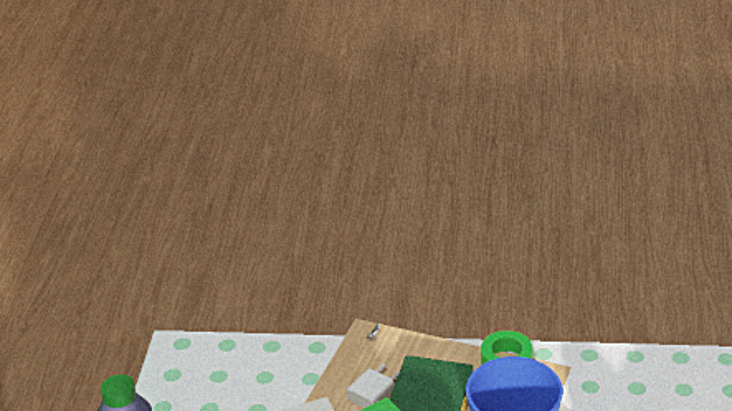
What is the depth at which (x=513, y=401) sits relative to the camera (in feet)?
4.480

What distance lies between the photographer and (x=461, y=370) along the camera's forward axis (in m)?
1.435

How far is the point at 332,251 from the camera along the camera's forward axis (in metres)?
2.813

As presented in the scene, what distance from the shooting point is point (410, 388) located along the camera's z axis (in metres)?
1.418

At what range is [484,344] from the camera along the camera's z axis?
1.473 m

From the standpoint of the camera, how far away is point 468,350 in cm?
149.5
